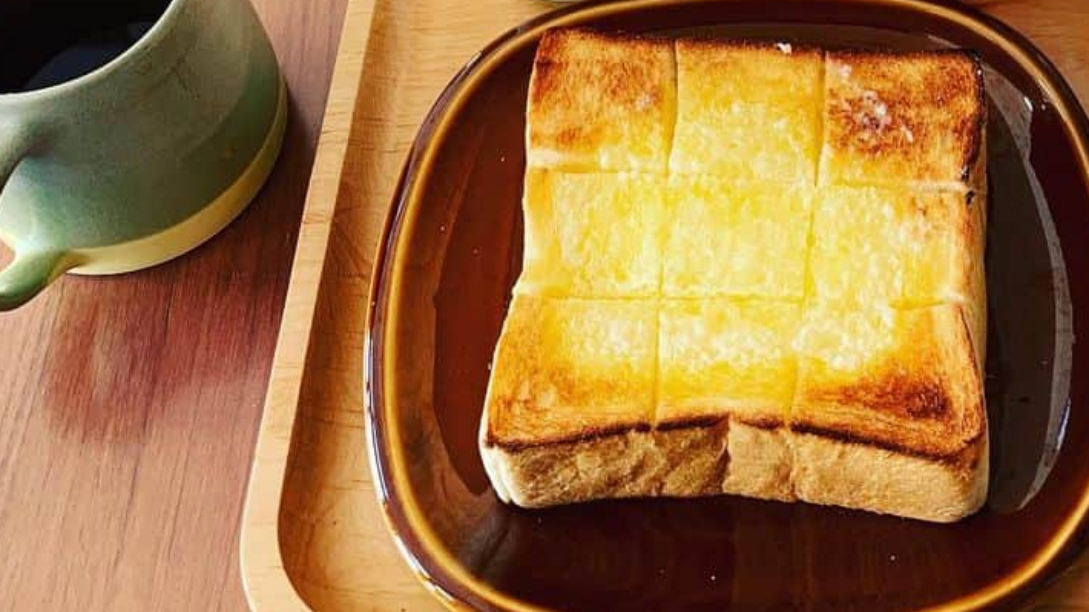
Q: How far is the brown ceramic plate at (724, 536) from me, looking through this camera? Tell me briefly.
A: From the viewpoint of this photo, the brown ceramic plate at (724, 536) is 0.542 meters away.
Q: To pick up the buttered toast at (749, 278), how wide is it across? Tell me briefly.
A: The breadth of the buttered toast at (749, 278) is about 0.122 meters.
